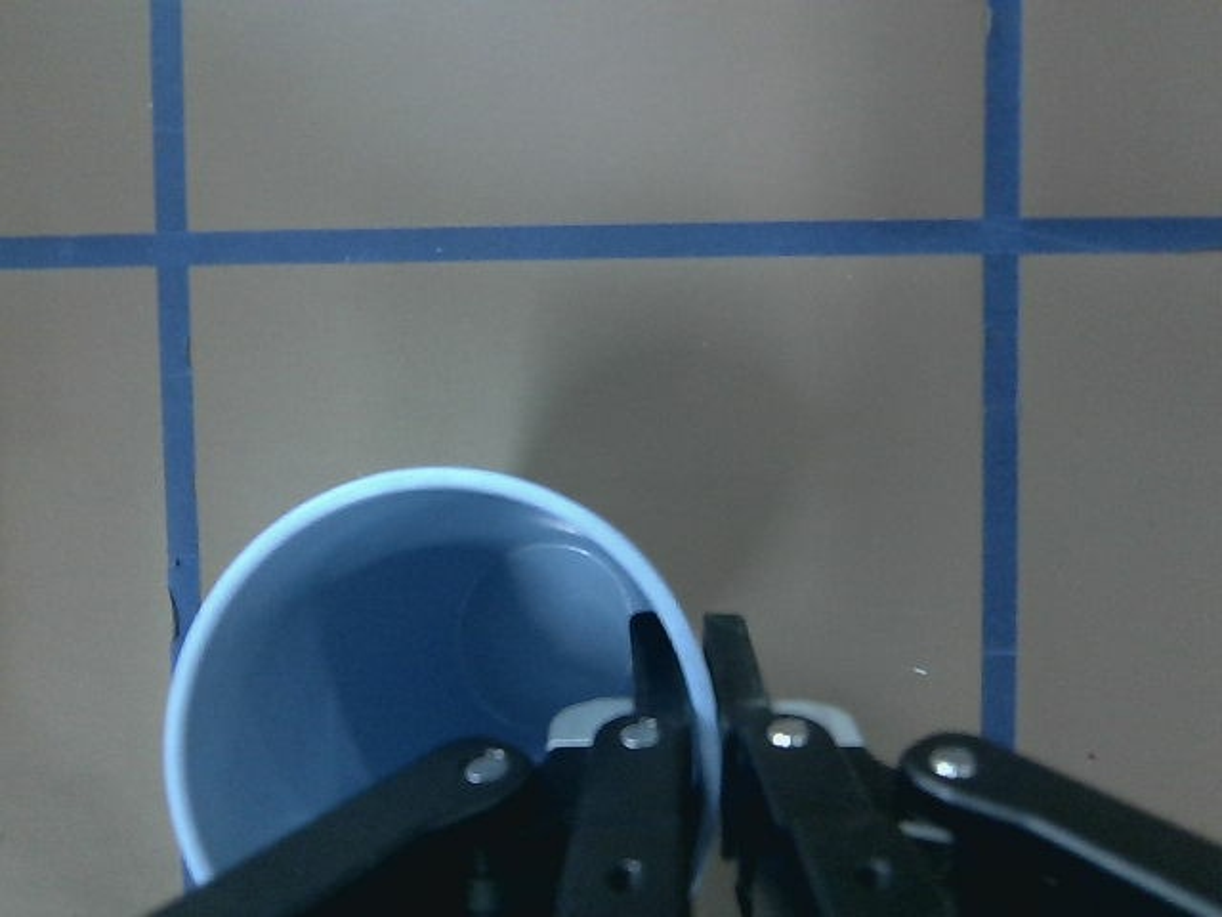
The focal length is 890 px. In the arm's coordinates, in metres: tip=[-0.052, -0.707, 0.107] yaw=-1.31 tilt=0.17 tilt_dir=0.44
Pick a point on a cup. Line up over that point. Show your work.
Cup: pixel (422, 610)
Where the gripper would land: (686, 578)
Offset right in the picture ≈ -0.062 m
Offset up in the picture ≈ 0.002 m
Picture right, in the arm's axes = (cos(yaw), sin(yaw)) = (cos(-1.31), sin(-1.31)) = (0.258, -0.966)
Picture up, in the arm's axes = (-sin(yaw), cos(yaw)) = (0.966, 0.258)
Move = offset right * picture right + offset up * picture up = -0.062 * (0.258, -0.966) + 0.002 * (0.966, 0.258) = (-0.014, 0.060) m
New position = tip + move = (-0.052, -0.707) + (-0.014, 0.060) = (-0.066, -0.647) m
Distance to move = sqrt((-0.014)^2 + 0.060^2) = 0.062 m
Lined up already (within 0.02 m)? 0.062 >= 0.02, so no
